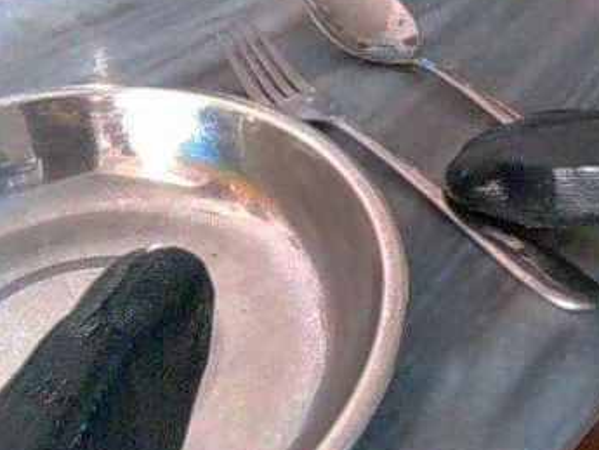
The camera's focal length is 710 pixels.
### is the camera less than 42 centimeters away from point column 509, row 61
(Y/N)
Y

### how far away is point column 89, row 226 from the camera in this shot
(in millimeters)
~217 millimeters

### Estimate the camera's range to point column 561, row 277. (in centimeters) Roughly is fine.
~20 centimeters

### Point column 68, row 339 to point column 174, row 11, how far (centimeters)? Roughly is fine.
~29 centimeters

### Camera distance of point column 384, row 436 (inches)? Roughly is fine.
~7 inches

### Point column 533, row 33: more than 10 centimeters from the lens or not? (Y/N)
Y

